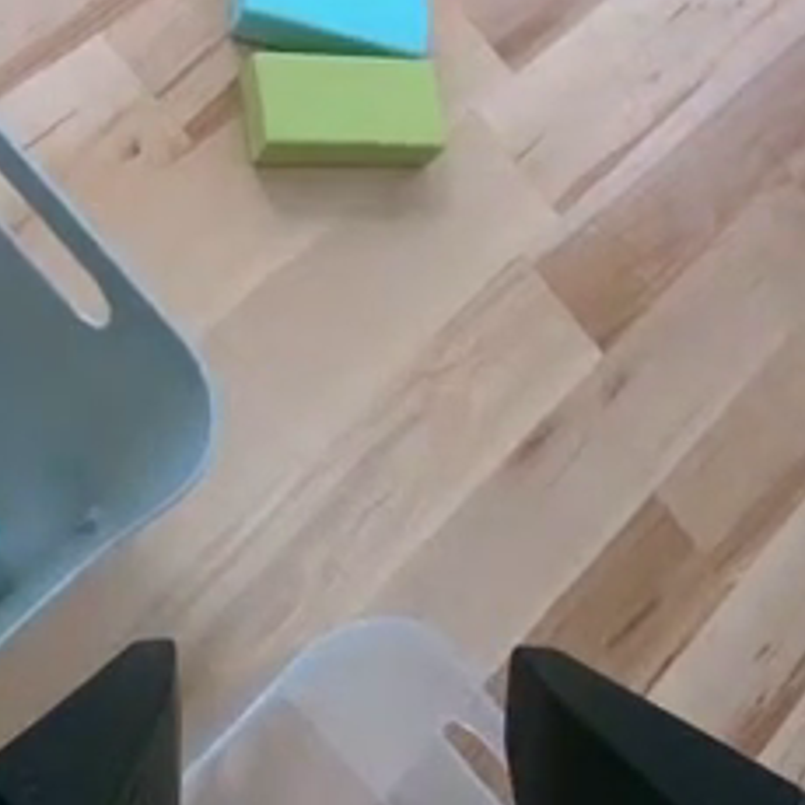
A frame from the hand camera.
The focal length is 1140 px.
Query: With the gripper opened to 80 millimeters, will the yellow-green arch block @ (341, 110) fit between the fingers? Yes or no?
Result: yes
